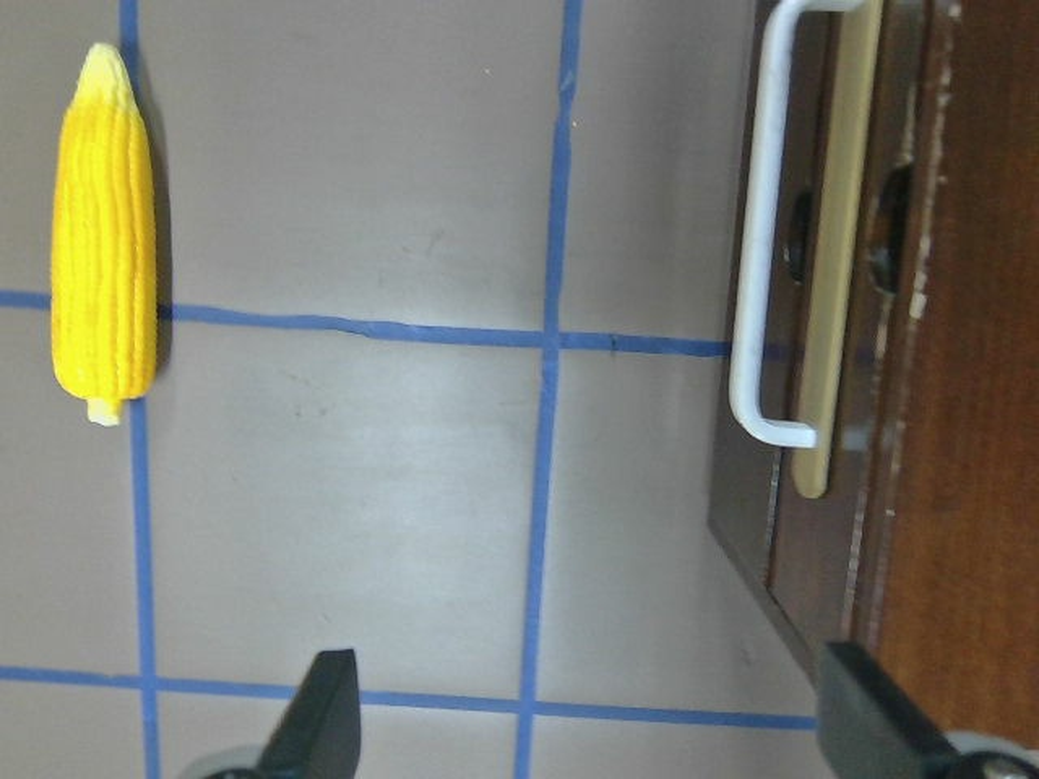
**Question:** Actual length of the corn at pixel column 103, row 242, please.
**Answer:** 0.20 metres

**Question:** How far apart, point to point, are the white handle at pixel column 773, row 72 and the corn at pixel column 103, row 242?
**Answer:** 0.34 metres

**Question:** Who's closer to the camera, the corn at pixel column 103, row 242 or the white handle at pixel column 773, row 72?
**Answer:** the white handle

